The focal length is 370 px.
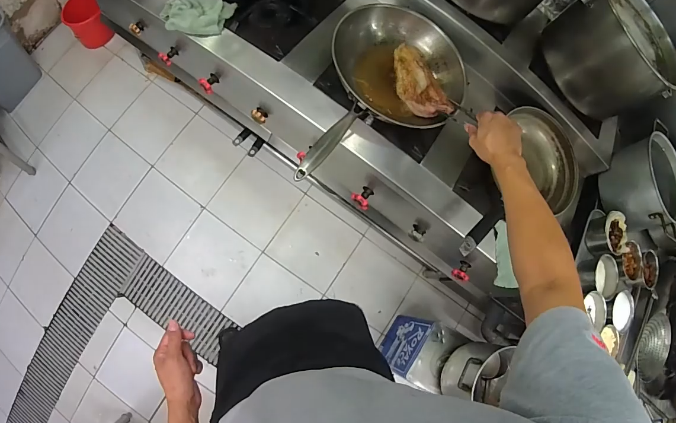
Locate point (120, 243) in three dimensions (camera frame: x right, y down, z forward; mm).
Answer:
(-918, 134, 1339)

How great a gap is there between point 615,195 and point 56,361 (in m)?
2.182

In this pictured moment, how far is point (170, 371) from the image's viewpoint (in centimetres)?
44.8

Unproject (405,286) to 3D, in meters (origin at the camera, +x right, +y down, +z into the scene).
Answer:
(0.295, 0.330, 1.553)

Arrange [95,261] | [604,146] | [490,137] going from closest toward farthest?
1. [490,137]
2. [604,146]
3. [95,261]

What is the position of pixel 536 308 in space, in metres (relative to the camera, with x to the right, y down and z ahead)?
(0.233, 0.114, 0.372)

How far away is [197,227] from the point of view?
55.80 inches

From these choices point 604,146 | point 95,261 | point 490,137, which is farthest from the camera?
point 95,261

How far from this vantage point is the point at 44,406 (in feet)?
3.562

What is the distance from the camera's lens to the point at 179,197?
141.8cm

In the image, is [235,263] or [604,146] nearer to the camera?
[604,146]

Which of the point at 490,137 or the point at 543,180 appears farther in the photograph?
the point at 543,180

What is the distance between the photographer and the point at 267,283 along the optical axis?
1.457 m

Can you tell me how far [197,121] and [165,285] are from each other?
2.333 ft

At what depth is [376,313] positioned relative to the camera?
1490mm

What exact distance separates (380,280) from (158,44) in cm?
123.5

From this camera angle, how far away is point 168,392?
0.436 meters

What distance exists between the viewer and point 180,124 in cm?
145.9

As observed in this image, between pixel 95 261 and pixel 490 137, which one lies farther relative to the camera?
pixel 95 261

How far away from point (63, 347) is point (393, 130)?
158.8cm

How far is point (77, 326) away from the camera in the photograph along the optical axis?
122.1 cm

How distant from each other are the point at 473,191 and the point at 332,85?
41.5 centimetres

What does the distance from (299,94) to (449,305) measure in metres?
1.222
